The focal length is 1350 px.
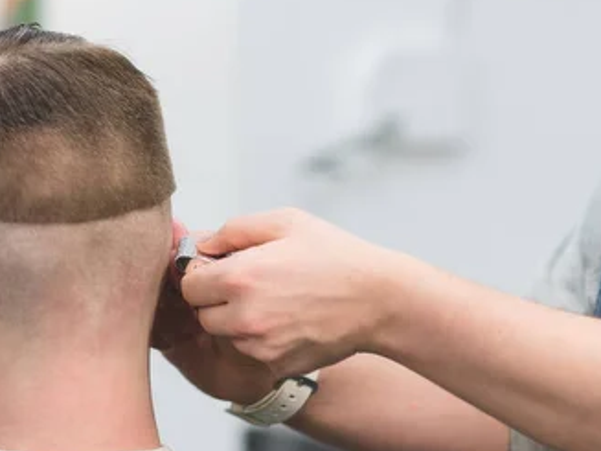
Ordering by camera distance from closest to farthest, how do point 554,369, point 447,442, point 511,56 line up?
point 554,369, point 447,442, point 511,56

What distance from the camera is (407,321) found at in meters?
1.26

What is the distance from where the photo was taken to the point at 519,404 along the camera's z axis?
1.24 metres

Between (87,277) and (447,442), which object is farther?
(447,442)

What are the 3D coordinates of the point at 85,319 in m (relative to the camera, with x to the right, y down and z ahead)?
(-0.22, 0.10, 1.36)

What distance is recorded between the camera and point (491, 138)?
250 centimetres

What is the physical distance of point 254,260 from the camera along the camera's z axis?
1.29m

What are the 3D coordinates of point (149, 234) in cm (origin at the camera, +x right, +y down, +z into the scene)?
(-16, 1, 140)

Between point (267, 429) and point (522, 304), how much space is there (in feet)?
5.41

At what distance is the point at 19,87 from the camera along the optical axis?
135 centimetres

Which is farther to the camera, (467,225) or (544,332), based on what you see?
(467,225)

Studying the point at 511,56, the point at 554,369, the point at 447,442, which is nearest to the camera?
the point at 554,369

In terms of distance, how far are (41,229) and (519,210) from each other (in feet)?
4.33

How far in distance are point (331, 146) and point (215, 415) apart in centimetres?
68

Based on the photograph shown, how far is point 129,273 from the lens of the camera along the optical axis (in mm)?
1394

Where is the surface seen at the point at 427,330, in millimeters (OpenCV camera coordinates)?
(118, 98, 1260)

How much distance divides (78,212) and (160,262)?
12cm

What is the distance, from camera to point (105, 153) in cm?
136

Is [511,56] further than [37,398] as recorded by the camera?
Yes

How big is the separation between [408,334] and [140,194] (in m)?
0.32

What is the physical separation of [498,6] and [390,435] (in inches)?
42.3

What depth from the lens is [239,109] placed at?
9.54 ft

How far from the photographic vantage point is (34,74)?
1356mm
